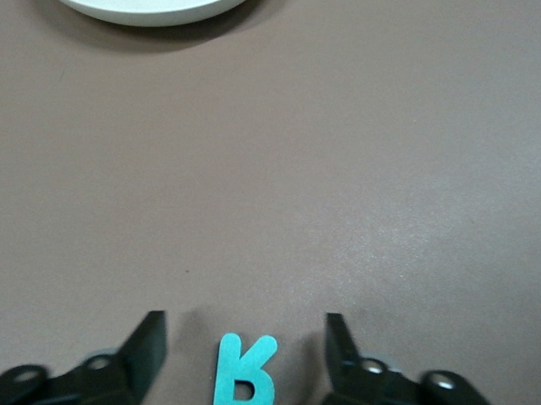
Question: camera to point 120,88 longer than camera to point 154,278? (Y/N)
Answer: Y.

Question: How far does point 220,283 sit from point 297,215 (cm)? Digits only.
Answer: 5.5

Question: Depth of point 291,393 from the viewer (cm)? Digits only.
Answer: 15.4

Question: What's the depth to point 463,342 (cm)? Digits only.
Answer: 16.7

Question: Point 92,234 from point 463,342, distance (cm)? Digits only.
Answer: 19.2

